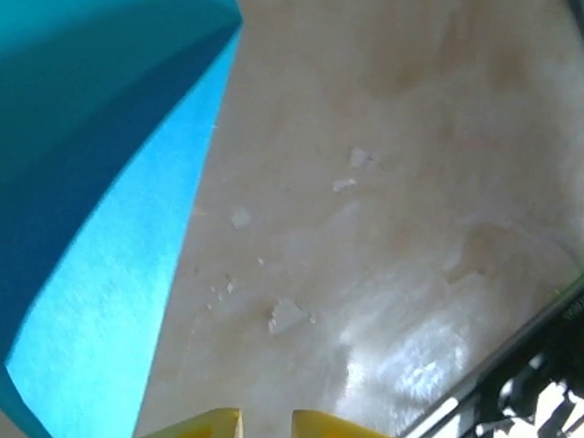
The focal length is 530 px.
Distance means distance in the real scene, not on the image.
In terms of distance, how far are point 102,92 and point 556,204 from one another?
24.7cm

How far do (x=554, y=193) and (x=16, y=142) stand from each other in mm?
257

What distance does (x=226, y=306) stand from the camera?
159mm

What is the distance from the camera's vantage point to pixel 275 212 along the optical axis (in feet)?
0.53

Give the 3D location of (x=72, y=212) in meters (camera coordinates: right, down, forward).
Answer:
(-0.046, -0.001, 0.108)

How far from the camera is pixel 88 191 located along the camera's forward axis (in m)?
0.11

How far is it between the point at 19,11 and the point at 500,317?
261mm

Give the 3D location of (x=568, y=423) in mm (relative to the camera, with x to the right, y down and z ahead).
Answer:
(200, 148, 387)

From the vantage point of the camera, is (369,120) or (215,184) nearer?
(215,184)

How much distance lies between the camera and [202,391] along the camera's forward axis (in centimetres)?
16.3

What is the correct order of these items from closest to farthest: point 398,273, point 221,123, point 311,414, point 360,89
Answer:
point 311,414 → point 221,123 → point 360,89 → point 398,273

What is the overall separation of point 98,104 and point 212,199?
4.1 cm

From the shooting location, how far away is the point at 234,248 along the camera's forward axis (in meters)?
0.15

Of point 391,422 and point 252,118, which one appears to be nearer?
point 252,118

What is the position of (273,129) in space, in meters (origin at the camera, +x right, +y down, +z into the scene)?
(-0.005, -0.025, 0.151)

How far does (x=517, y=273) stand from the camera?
0.28 meters

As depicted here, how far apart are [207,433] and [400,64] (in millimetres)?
136

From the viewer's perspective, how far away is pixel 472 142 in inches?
8.53

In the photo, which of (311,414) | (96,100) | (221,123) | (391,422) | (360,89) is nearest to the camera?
(311,414)

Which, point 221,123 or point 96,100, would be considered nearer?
point 96,100

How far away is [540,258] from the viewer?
0.29m

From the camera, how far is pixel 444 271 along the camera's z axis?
0.23m

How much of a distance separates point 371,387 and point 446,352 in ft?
0.17
